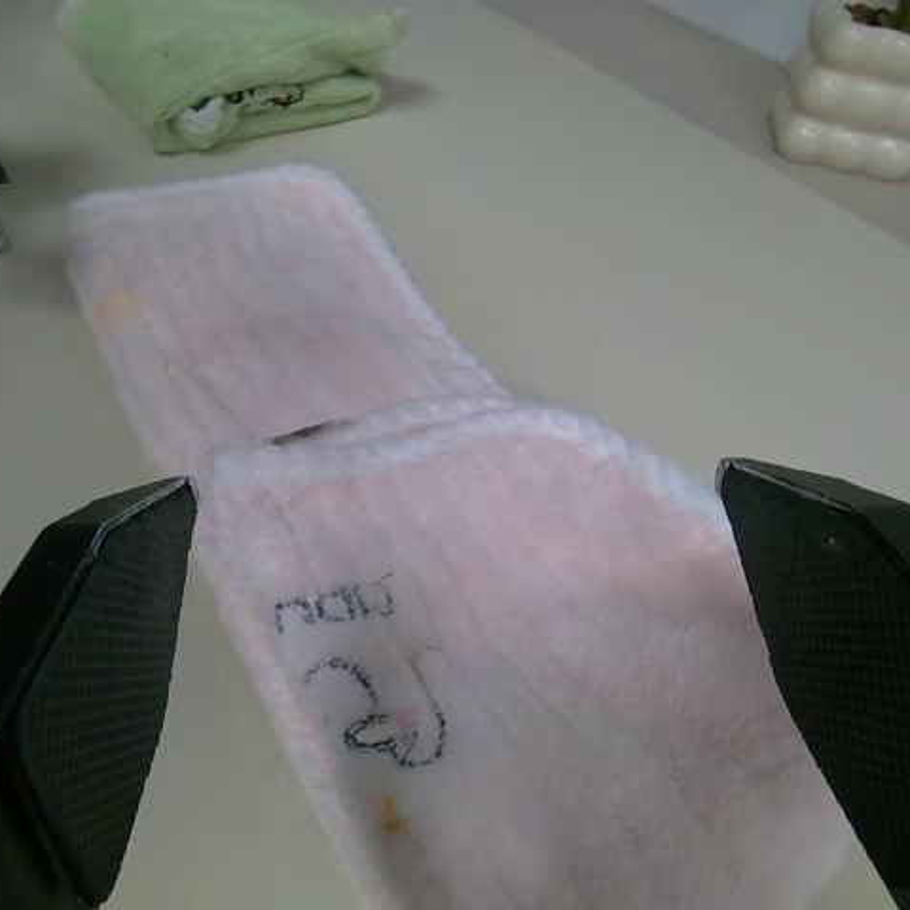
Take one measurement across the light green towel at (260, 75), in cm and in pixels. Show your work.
Physical span ≈ 15.0 cm
Edges: (95, 75), (370, 75)
Apparent span = 370 - 95 = 275 px
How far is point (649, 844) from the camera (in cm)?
16.7
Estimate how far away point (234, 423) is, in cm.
24.6
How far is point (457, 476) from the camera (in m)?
0.237
